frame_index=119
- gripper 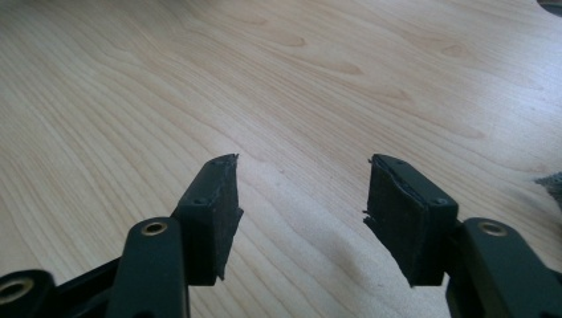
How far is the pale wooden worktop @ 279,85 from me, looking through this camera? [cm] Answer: 19.7 cm
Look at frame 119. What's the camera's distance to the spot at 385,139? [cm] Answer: 16.9 cm
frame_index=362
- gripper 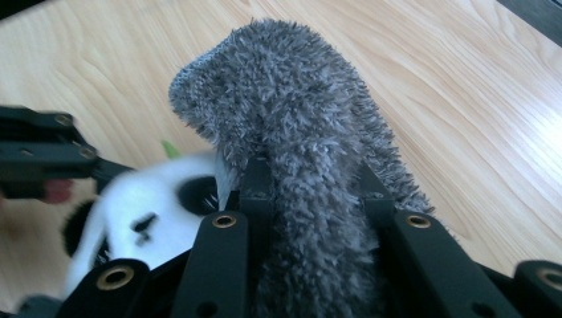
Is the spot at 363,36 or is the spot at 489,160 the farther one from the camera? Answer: the spot at 363,36
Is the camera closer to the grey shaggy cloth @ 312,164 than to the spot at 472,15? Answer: yep
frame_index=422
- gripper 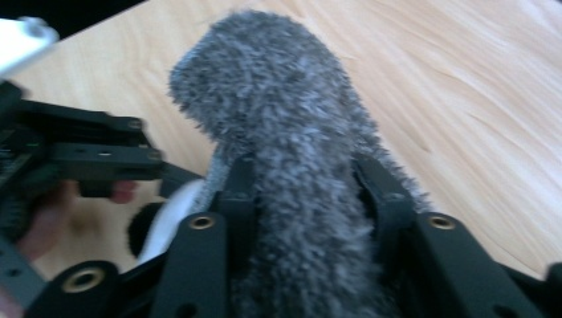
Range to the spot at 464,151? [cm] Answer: 21.1 cm
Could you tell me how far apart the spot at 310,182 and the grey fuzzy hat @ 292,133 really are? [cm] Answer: 1.6 cm
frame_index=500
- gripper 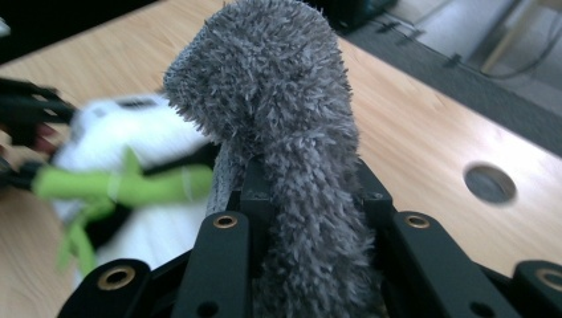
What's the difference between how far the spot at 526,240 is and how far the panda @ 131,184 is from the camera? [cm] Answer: 9.4 cm
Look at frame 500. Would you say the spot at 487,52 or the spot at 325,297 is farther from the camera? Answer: the spot at 487,52
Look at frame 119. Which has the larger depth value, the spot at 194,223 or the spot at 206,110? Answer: the spot at 206,110
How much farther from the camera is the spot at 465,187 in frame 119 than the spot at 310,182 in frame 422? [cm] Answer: 7.1 cm
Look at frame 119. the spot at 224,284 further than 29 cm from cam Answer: nope
